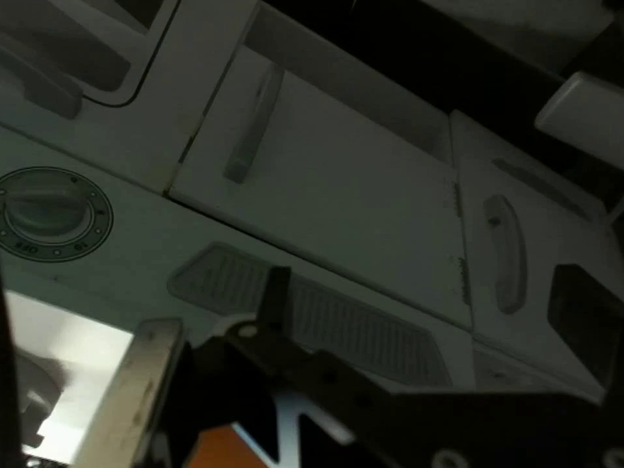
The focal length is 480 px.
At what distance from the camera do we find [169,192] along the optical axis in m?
0.296

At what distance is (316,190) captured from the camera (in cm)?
36.5

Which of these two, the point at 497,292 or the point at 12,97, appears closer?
the point at 12,97

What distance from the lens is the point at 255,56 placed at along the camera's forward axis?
0.428 metres

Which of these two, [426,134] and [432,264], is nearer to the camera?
[432,264]

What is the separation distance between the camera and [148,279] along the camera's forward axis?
24.8cm

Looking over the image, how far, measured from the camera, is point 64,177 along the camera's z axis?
258mm

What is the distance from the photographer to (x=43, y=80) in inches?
10.91

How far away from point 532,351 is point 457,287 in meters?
0.082

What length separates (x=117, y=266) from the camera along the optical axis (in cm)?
24.5

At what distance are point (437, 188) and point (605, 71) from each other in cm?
62.8

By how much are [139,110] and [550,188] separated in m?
0.462

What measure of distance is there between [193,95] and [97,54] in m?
0.083

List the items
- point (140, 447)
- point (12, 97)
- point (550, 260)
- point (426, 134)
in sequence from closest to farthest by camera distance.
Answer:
point (140, 447)
point (12, 97)
point (550, 260)
point (426, 134)

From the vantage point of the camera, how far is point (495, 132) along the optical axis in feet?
1.891

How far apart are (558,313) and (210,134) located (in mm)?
262

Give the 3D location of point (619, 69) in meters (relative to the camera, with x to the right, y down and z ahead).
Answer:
(0.523, -0.280, 0.784)

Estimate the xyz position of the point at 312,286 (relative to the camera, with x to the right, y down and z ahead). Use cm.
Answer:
(0.1, 3.3, 29.7)

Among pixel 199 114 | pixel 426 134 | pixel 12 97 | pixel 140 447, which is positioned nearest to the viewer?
pixel 140 447

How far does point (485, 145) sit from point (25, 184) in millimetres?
453

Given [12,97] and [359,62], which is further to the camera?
[359,62]

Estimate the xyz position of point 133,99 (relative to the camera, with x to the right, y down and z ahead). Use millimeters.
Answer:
(-117, -89, 323)

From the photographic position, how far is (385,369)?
0.942 feet
